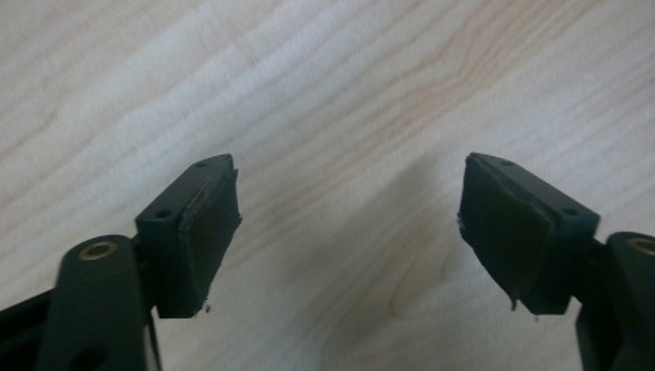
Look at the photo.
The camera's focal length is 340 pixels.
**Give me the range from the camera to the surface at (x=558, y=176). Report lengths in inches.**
Somewhere near 5 inches.

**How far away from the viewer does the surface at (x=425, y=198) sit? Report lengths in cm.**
12 centimeters from the camera.

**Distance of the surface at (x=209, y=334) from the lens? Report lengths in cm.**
12 centimeters or so.

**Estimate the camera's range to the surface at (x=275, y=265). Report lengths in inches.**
About 5 inches.

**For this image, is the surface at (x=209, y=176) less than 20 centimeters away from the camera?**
yes

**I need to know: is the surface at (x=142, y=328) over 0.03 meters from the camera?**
yes

